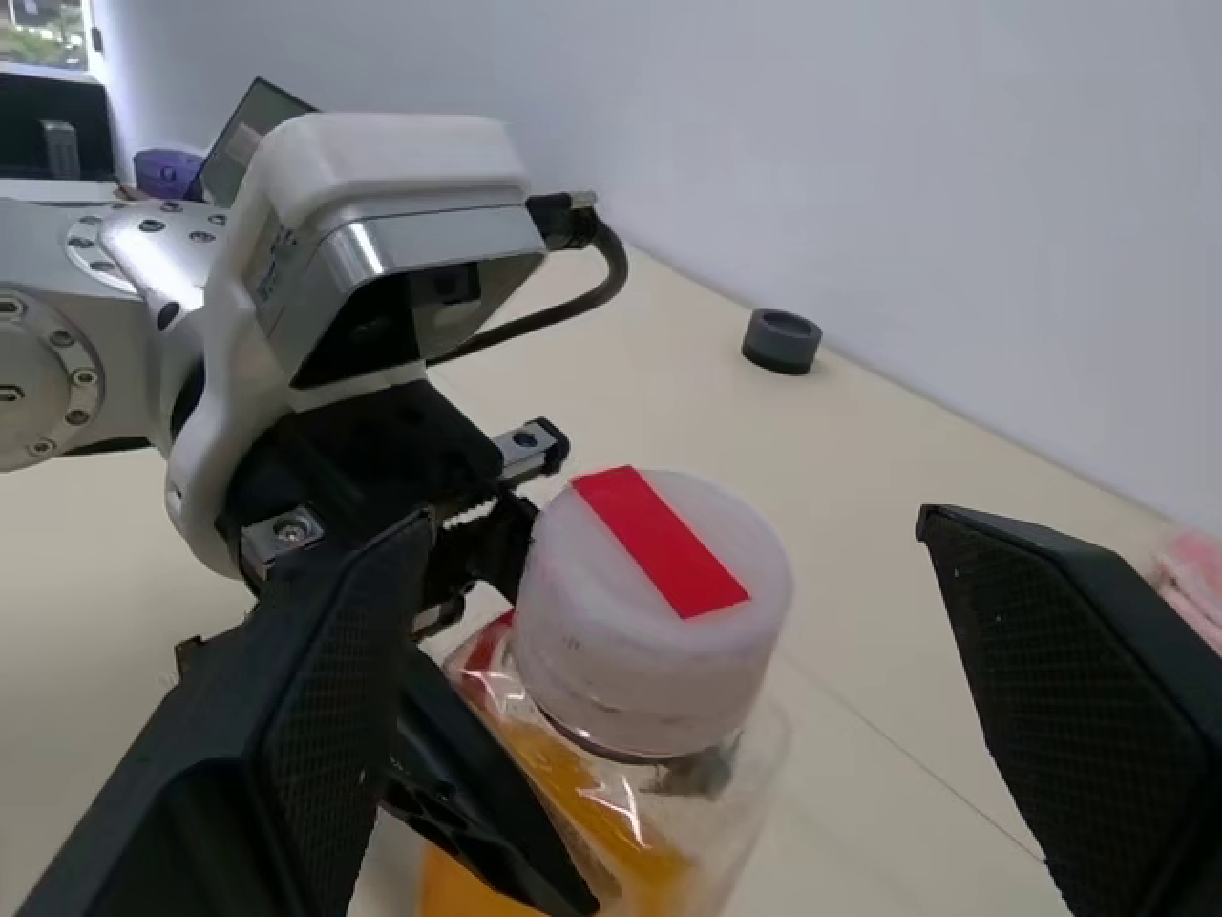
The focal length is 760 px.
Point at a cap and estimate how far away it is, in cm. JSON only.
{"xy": [655, 593], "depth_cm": 10.4}
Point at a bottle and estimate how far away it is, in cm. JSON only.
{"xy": [617, 682], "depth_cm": 10.3}
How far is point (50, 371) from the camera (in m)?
0.173
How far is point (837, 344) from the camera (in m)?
0.700
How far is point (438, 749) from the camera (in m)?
0.116
